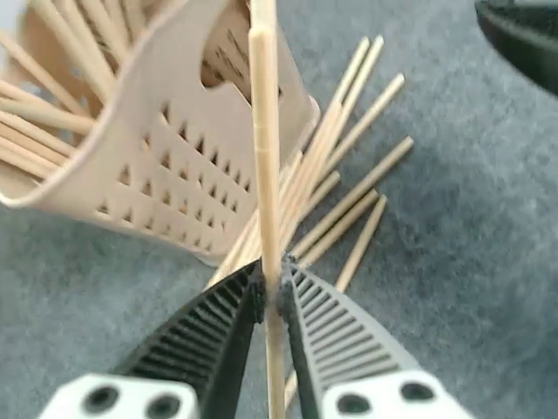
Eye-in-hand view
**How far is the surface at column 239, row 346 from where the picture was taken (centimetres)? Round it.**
11 cm

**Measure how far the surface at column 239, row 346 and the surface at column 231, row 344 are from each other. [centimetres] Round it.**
1 cm

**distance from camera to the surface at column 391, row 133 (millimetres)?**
269 mm

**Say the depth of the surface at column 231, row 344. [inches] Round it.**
4 in

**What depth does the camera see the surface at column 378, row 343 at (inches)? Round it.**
4 in

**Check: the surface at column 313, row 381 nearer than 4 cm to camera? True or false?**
False

